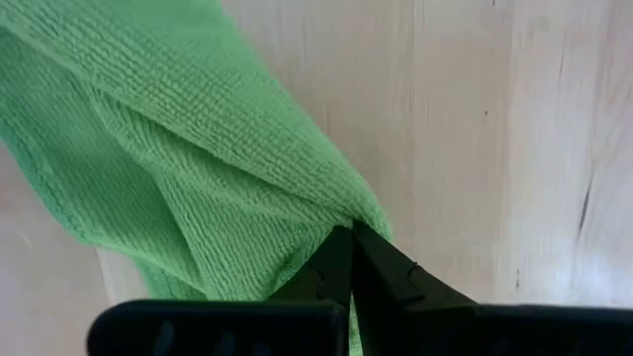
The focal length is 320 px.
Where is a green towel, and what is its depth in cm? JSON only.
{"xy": [185, 169], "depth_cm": 10.8}
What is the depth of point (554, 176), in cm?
16.9
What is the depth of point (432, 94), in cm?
14.8
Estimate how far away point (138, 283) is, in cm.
14.0
